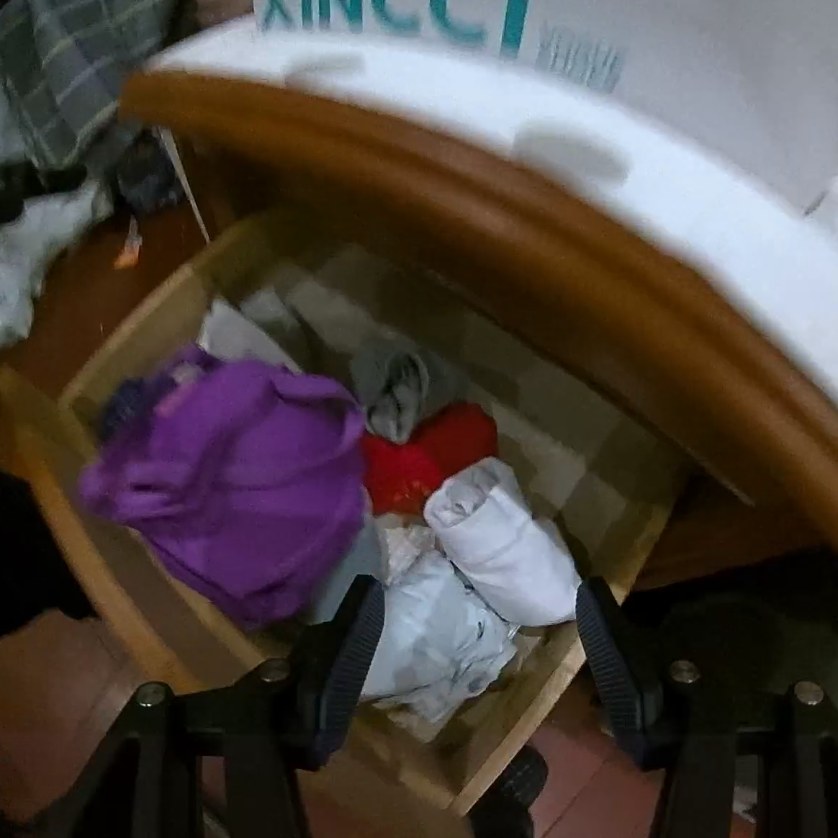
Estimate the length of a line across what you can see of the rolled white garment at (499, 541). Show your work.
Physical size ≈ 9.7 cm
Edge pixels: (450, 477), (562, 622)
Size in the image = √((562 - 450)² + (622 - 477)²) = 183 px
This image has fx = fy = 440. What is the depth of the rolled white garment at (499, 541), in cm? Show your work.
Distance from the camera = focal length · physical size / size in the image = 440 · 9.7 / 183 = 23.3 cm
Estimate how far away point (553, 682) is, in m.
0.198
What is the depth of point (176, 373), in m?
0.214
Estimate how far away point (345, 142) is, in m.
0.100
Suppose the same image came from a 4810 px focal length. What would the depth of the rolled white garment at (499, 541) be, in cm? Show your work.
Distance from the camera = focal length · physical size / size in the image = 4810 · 9.7 / 183 = 255.0 cm
